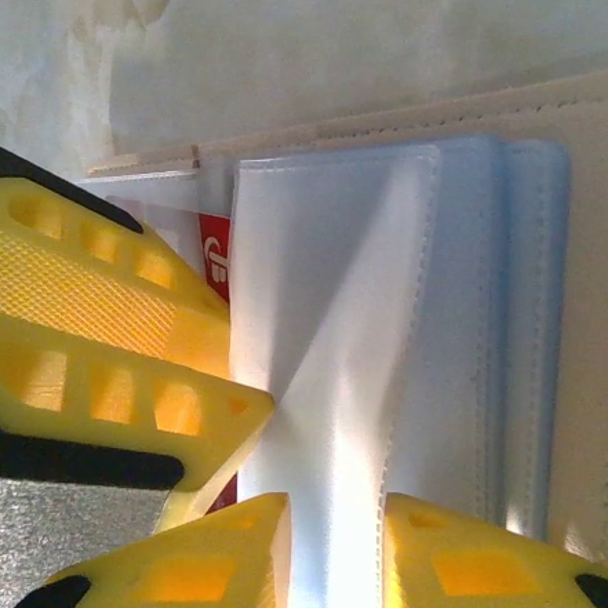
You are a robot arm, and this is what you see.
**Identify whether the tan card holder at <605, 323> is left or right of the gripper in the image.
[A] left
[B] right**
B

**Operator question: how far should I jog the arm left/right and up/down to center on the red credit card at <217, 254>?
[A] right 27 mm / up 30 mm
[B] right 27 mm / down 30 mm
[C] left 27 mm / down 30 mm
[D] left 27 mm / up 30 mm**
D

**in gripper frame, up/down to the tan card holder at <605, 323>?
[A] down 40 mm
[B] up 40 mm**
B

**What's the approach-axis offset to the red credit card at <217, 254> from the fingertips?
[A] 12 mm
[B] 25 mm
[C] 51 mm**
C

